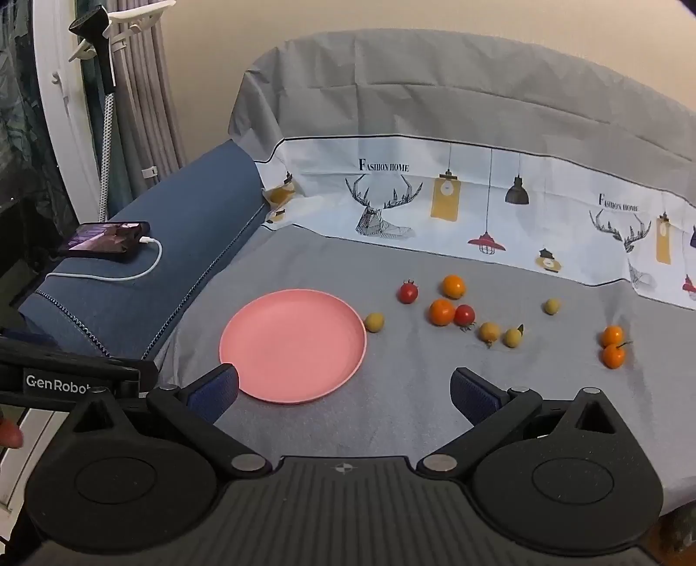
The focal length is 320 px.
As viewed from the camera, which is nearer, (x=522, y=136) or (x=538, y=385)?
(x=538, y=385)

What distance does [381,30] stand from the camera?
57.6 centimetres

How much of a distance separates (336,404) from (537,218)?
1.943 ft

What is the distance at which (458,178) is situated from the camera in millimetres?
678

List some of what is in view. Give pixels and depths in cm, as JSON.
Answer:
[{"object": "blue cushion", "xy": [174, 261], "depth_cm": 44.6}, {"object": "empty pink plate", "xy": [294, 346], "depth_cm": 44.3}, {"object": "printed white cloth strip", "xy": [457, 196], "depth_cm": 69.0}, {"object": "phone", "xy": [109, 242], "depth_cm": 36.8}]

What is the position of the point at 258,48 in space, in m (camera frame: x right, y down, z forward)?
(-0.260, -0.728, 0.749)

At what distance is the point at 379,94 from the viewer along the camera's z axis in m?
0.631

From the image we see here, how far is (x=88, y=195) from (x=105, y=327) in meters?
0.935

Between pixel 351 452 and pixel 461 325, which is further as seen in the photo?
pixel 461 325

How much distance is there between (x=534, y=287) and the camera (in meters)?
0.524

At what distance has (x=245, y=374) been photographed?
1.331 ft

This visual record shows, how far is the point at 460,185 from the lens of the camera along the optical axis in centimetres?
68.2

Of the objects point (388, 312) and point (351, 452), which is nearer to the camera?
point (351, 452)

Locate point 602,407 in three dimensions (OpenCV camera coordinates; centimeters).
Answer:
(7.3, 3.3, 6.7)

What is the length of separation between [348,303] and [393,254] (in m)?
0.154

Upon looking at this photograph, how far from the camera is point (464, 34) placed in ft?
1.776

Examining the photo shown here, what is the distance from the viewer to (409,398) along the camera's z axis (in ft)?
1.253

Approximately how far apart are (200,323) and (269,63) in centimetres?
63.0
